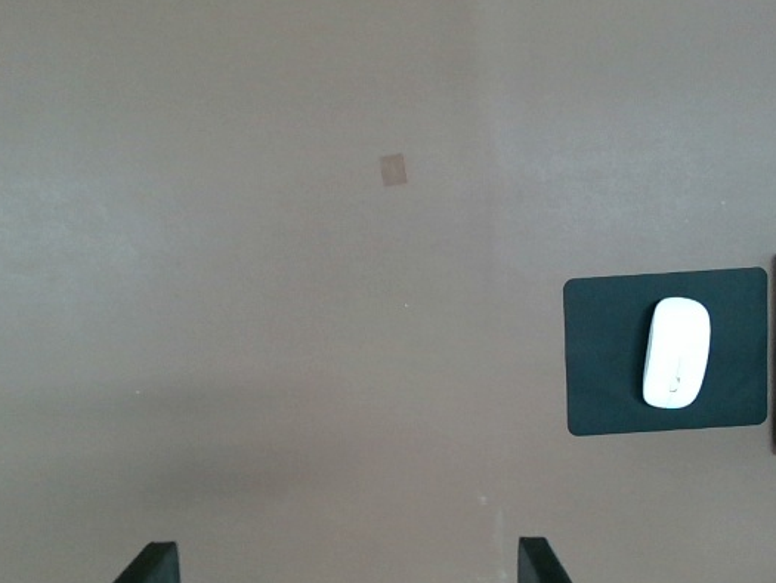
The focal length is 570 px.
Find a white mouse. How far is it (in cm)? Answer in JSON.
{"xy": [680, 335], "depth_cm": 56.3}
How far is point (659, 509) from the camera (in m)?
0.602
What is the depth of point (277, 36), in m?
0.550
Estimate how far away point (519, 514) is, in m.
0.603
